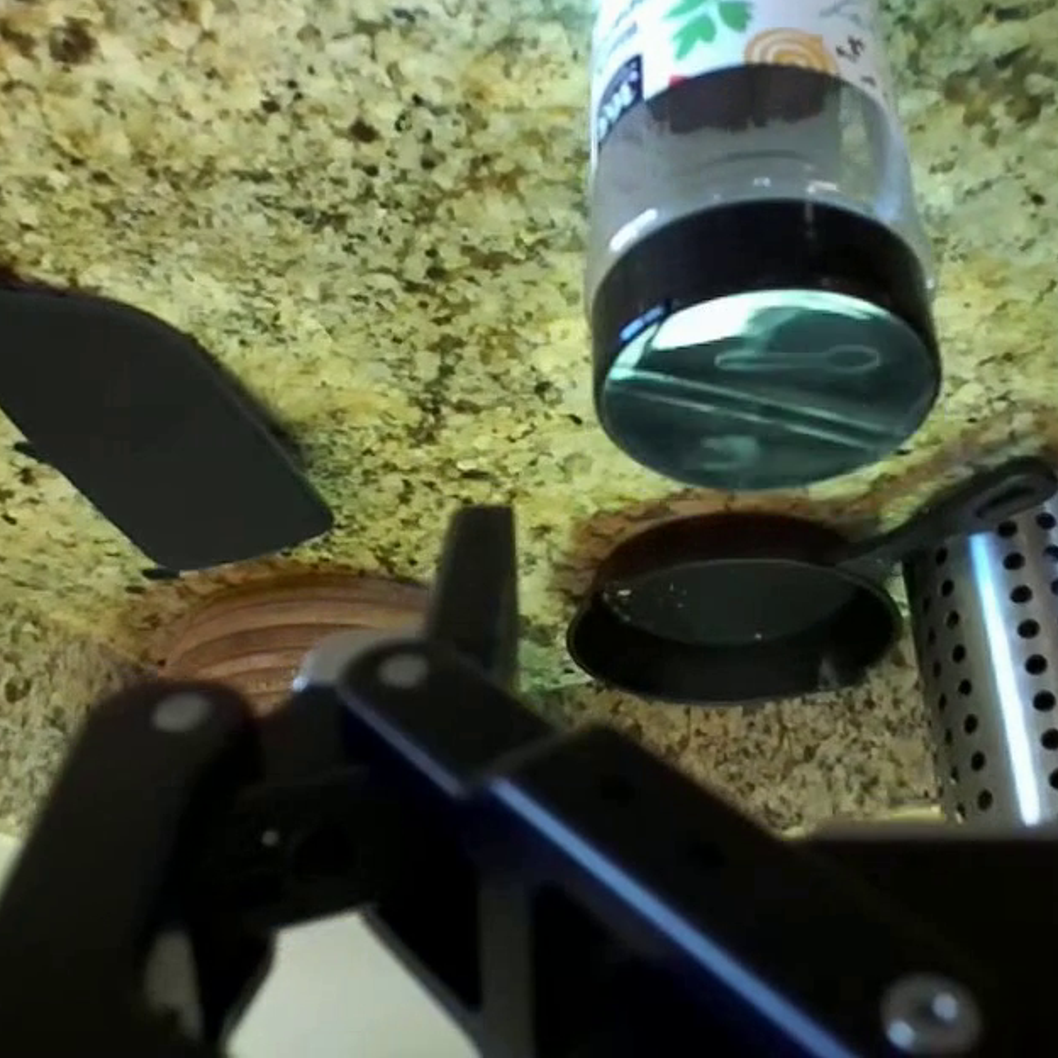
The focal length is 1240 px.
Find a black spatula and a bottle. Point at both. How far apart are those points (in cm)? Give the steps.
Black spatula: at (139, 419), depth ~ 47.5 cm
Bottle: at (758, 250), depth ~ 21.4 cm
Gap in the image plane ~ 21.0 cm
Depth gap = 47.5 - 21.4 = 26.1 cm
Total distance = sqrt(gap in the image plane**2 + depth gap**2) = sqrt(21.0**2 + 26.1**2) = 33.5 cm
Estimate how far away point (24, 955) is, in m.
0.081
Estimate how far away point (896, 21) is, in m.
0.344
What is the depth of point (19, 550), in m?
0.578
